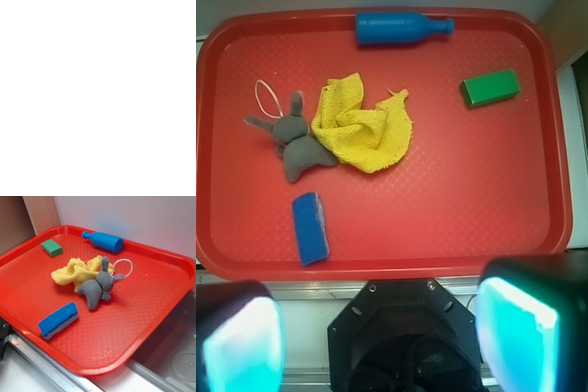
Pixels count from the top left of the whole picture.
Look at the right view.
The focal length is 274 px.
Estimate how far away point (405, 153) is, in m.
0.31
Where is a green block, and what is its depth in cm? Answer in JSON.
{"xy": [491, 86], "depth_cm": 30.7}
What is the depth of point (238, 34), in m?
0.32
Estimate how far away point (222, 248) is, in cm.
30.6
